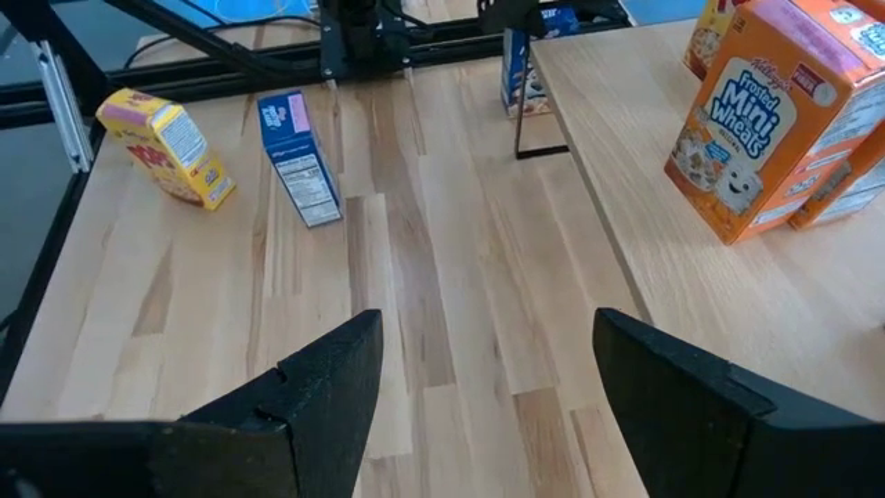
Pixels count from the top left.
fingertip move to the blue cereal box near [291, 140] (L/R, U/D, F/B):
Left by 15.2 cm, up by 0.7 cm and forward by 30.6 cm.
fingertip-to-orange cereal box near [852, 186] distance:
26.0 cm.
